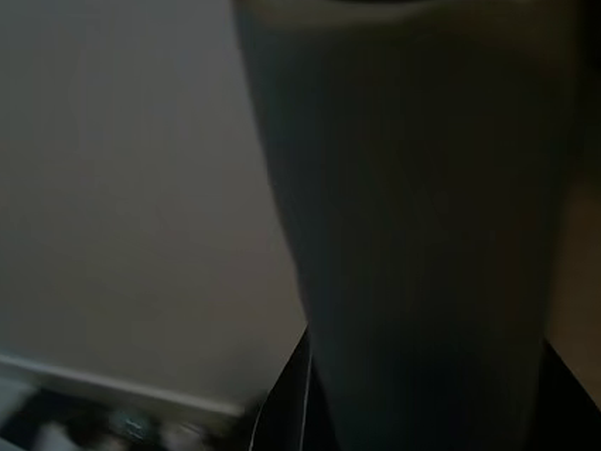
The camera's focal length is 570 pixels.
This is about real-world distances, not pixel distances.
How long would a straight line from point (465,34) to point (586,249) be? No need to be exact. Say it as you would aloud.
Seventy-two centimetres
How long would a straight line from point (69,450) to point (48,446) be? No need to be exact. Say it as you would aloud.
Four centimetres
How long would a straight line from point (593,218) to point (77,450) be? No need to be exact. Say it as you would aloud.
Seventy-four centimetres
closest to cam between point (77,450) and point (446,37)?
Point (446,37)
Give me the depth of point (48,446). No need to be exact. Say it as you would aloud.
Eighty-one centimetres
What is the depth value of point (69,450)? No need to be exact. Say it as you would aloud.
Seventy-nine centimetres
